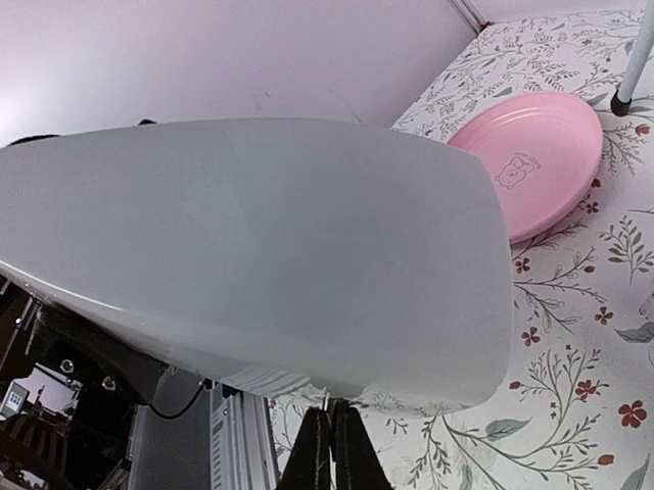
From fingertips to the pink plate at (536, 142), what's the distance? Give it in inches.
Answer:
13.0 in.
